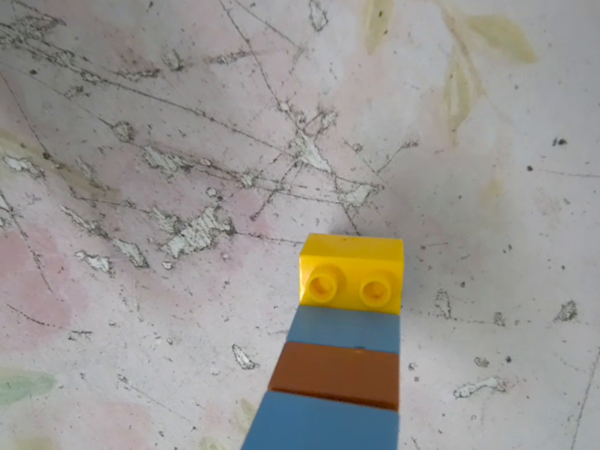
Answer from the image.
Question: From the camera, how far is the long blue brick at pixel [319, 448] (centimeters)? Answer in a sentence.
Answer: The distance between the lens and the long blue brick at pixel [319, 448] is 8.7 centimeters.

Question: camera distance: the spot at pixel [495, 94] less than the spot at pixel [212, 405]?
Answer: Yep

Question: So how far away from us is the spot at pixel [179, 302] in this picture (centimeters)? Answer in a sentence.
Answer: In this image, the depth of the spot at pixel [179, 302] is roughly 22.0 centimeters.

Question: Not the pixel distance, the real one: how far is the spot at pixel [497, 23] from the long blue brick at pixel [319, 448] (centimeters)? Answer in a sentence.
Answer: distance from the spot at pixel [497, 23] to the long blue brick at pixel [319, 448] is roughly 15.6 centimeters

